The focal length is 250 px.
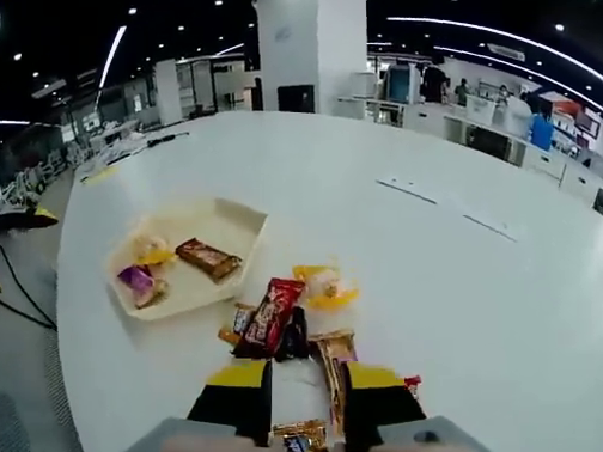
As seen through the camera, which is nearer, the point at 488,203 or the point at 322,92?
the point at 488,203

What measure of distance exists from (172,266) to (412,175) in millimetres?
476

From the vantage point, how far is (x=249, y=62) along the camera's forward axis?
3.10 metres

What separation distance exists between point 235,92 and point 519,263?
22.984 ft

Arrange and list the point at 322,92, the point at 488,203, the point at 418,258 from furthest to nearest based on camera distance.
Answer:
the point at 322,92
the point at 488,203
the point at 418,258

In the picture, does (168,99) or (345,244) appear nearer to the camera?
(345,244)

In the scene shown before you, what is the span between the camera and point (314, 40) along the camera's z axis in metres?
2.28

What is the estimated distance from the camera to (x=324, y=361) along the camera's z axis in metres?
0.17

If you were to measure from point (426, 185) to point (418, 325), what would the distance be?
0.34 metres

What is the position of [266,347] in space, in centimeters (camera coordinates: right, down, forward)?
(-2.8, 9.4, 17.9)

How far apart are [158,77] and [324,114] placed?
5.11 metres

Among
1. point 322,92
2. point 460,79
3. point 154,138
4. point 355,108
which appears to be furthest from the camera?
point 460,79

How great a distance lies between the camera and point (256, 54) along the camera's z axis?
2.96 meters

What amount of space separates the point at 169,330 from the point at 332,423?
0.17 meters

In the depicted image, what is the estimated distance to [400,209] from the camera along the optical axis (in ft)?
1.23

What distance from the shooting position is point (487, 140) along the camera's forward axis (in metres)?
2.30

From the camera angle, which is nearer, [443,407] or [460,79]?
[443,407]

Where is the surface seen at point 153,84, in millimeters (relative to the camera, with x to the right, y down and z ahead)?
(-3764, -3759, 4943)

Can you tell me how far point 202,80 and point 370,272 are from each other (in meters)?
7.31

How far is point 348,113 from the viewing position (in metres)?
2.91

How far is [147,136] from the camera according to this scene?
1222 mm

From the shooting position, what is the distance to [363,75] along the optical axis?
2.23 m

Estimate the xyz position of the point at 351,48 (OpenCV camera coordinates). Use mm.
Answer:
(609, -2297, 2608)
